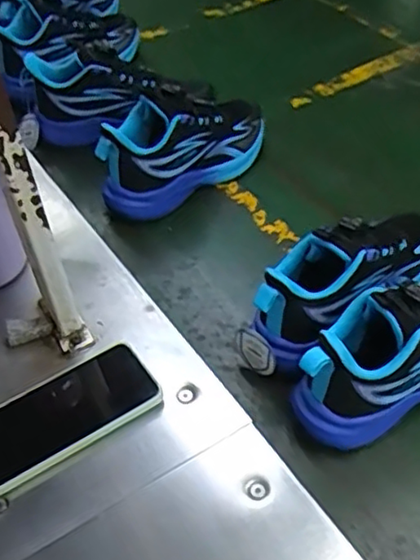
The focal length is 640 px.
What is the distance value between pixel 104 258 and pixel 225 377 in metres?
0.201

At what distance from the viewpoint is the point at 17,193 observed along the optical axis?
1.579 feet

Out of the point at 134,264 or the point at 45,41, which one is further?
the point at 45,41

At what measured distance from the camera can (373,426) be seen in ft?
1.683

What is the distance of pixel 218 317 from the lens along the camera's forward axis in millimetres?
640

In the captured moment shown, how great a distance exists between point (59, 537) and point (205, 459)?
0.127 m

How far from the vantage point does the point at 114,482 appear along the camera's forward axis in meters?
0.500

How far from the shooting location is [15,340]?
597 mm

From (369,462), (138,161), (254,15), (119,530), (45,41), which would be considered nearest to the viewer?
(119,530)

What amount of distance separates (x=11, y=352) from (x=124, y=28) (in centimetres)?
61.0

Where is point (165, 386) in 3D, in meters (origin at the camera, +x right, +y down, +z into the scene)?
(-0.039, 0.095, 0.552)

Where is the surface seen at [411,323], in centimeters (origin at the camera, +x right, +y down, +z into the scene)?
(15.3, 3.4, 48.1)

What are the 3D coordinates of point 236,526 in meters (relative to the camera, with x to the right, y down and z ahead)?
(0.020, 0.187, 0.464)

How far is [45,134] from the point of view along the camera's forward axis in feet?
2.778

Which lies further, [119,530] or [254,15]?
[254,15]

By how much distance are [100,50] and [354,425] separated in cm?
57.4

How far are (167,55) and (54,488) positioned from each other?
0.746m

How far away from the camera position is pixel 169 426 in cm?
53.2

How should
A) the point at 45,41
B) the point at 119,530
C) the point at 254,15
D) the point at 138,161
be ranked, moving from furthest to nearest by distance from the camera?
the point at 254,15 → the point at 45,41 → the point at 138,161 → the point at 119,530

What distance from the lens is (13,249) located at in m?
0.635

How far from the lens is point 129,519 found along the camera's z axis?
47.3 cm

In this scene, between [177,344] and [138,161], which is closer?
[177,344]

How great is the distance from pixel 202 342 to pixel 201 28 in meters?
0.673
